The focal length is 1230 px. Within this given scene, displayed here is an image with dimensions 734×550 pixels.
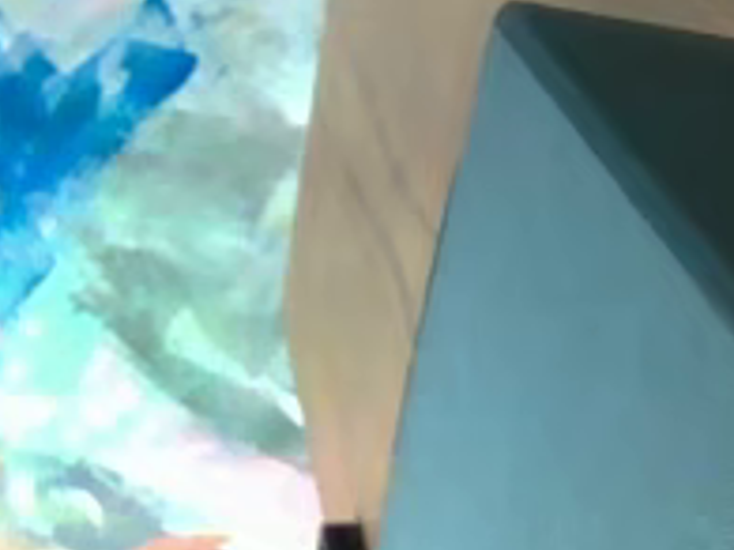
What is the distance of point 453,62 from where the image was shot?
0.580 meters

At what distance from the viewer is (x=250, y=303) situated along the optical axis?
1.086 m

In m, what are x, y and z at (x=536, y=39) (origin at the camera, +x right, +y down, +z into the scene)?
(0.032, -0.044, 0.228)

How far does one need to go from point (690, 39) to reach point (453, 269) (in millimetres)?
69

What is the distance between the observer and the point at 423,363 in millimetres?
274

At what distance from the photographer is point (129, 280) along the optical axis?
1.062m

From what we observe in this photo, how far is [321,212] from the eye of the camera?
894mm

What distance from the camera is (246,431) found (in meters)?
1.145

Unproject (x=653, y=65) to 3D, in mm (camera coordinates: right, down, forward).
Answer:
(54, -40, 226)

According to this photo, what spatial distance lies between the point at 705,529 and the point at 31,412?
3.311ft

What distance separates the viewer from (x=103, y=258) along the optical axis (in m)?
1.050

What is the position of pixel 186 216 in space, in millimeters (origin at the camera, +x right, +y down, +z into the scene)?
(-138, -48, 1042)

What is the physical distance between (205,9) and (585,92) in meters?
0.795

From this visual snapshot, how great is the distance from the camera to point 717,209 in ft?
0.560

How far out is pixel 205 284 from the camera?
107.2 cm
